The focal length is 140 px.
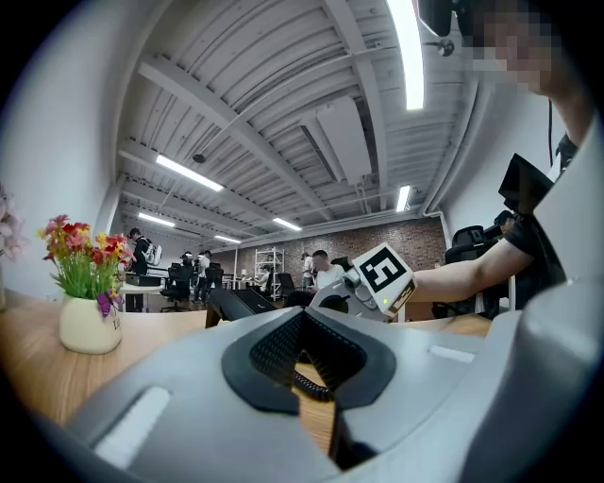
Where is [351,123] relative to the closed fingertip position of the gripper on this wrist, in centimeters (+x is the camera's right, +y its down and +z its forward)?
(63.3, -156.6, 137.2)

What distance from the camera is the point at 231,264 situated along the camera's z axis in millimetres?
5134

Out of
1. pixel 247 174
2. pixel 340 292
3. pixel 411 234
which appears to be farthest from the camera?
pixel 411 234

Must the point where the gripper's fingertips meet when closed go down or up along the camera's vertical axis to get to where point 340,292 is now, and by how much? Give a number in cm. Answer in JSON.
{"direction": "down", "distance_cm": 3.5}

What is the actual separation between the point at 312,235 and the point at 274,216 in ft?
4.840

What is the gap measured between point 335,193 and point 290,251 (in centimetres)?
255.6

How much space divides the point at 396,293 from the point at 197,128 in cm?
288.5

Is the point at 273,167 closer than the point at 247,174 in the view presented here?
Yes

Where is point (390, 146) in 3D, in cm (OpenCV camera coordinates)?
(155.2, -164.3, 200.6)

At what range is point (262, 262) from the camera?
4782 millimetres

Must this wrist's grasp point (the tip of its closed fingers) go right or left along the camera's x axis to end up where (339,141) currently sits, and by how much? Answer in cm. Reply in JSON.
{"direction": "right", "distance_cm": 52.6}

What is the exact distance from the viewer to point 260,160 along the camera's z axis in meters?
2.469

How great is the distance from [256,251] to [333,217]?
300.5cm

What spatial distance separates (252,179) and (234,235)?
3054 millimetres

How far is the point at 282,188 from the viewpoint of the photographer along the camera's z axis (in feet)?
11.022

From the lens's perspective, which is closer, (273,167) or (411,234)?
(273,167)

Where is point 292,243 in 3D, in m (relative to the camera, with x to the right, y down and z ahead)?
(-0.356, 0.145, 5.123)

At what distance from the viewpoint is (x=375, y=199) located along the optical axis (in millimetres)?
3560

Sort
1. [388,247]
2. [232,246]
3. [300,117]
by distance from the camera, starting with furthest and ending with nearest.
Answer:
1. [232,246]
2. [300,117]
3. [388,247]

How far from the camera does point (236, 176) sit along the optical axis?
2880 millimetres

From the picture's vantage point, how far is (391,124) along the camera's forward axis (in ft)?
5.283

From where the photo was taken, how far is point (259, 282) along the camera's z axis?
159.74 inches

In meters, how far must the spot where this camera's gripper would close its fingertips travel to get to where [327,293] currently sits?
0.135

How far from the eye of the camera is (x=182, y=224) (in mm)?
4577

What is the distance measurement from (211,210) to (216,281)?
7.713ft

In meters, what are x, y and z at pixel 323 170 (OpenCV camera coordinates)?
(0.445, -1.458, 2.786)

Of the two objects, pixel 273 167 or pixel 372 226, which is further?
pixel 372 226
